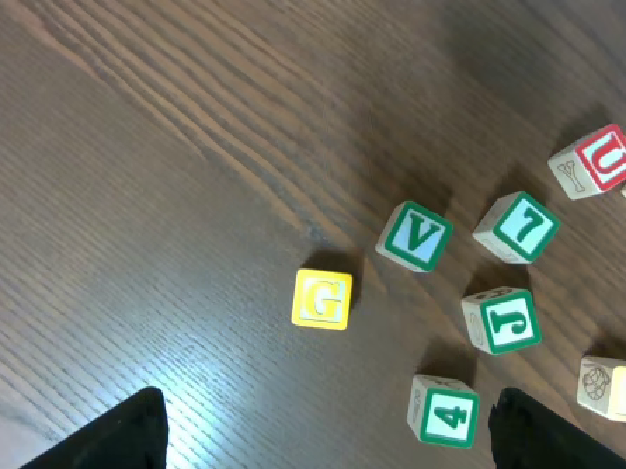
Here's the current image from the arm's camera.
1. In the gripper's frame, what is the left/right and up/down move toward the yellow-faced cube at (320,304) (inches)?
0.1 left and 2.3 down
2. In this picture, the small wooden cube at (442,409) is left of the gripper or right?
right
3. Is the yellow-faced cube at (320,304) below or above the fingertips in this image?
above
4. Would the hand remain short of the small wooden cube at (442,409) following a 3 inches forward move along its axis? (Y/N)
Y
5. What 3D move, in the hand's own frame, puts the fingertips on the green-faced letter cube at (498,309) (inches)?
3.7 right, 2.6 down and 5.5 forward
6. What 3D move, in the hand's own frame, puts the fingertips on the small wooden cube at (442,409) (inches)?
2.5 right, 4.4 down and 4.5 forward
